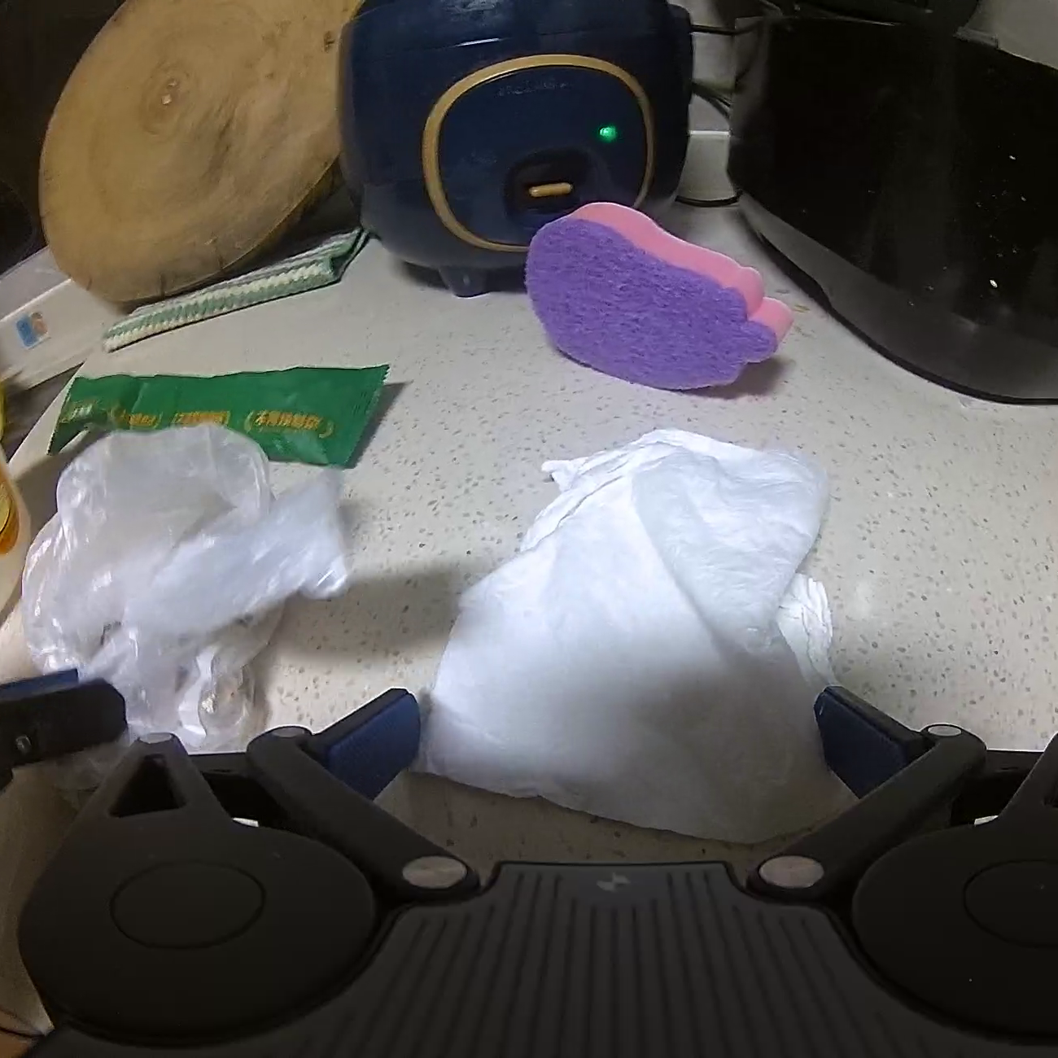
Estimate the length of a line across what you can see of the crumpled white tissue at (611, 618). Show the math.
Actual size ≈ 10.7 cm
Endpoints: (470, 587), (829, 666)
Size in the image = √((829 − 470)² + (666 − 587)²) = 368 px
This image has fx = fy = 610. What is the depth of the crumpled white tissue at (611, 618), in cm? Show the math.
Depth = focal length × actual size ÷ size in the image = 610 × 10.7 ÷ 368 = 17.7 cm
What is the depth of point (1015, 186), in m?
0.176
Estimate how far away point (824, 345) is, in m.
0.287
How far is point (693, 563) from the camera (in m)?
0.177
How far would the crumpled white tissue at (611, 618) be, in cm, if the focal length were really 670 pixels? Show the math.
Depth = focal length × actual size ÷ size in the image = 670 × 10.7 ÷ 368 = 19.5 cm
